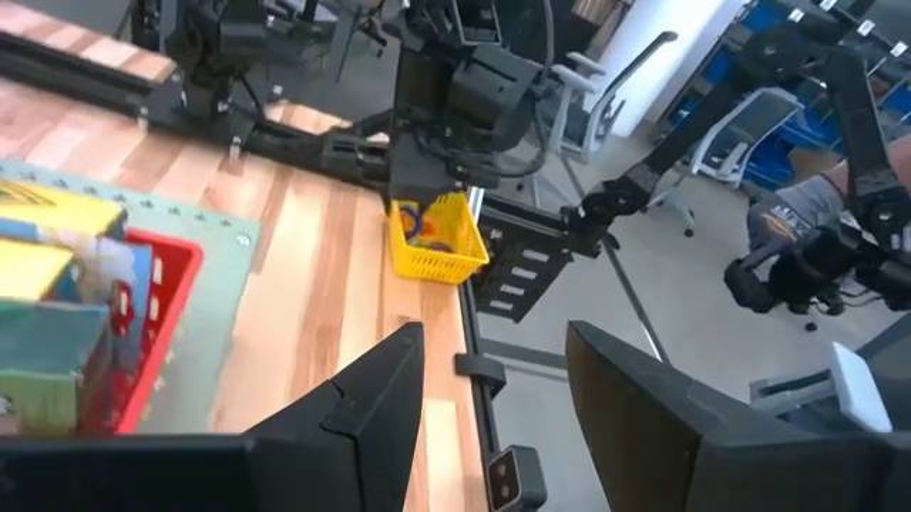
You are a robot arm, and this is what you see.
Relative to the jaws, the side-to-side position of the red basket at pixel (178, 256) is 5.7 inches to the left.
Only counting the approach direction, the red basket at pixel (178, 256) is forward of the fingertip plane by 4.4 inches.
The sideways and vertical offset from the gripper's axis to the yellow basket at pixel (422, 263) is 2.2 inches to the left and 5.4 inches down.
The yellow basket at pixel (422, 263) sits 21.9 inches from the camera.
